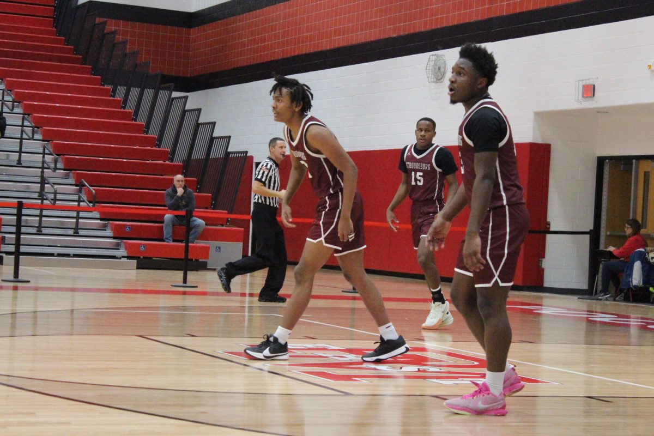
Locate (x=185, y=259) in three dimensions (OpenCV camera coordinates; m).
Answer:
(-1.85, 0.54, 22.52)

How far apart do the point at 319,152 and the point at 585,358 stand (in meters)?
2.97

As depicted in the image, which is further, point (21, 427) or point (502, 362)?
point (502, 362)

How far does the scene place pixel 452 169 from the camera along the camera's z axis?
1510cm

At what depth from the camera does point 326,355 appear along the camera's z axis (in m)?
11.5

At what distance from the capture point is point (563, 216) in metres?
27.2

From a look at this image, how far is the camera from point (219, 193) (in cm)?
3454

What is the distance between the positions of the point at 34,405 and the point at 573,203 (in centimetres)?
2047

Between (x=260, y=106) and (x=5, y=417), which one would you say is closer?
(x=5, y=417)

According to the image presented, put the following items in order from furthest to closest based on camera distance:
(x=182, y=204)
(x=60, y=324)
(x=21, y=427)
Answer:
1. (x=182, y=204)
2. (x=60, y=324)
3. (x=21, y=427)

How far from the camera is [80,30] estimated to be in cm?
4069

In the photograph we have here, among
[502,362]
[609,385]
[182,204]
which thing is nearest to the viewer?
[502,362]

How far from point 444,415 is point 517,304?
46.5 feet

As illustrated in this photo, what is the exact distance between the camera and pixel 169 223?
1193 inches

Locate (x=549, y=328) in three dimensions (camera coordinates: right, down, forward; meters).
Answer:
(2.13, 1.06, 16.51)

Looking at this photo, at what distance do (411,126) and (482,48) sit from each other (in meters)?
22.2

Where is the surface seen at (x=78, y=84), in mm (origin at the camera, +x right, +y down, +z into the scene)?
(-5428, -2914, 37706)

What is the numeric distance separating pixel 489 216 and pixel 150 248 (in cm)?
2148

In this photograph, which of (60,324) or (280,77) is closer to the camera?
(280,77)

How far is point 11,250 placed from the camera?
2816 cm

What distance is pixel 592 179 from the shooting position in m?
27.5

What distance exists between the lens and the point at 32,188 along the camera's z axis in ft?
102

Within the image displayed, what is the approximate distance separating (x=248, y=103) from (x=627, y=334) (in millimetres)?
23696
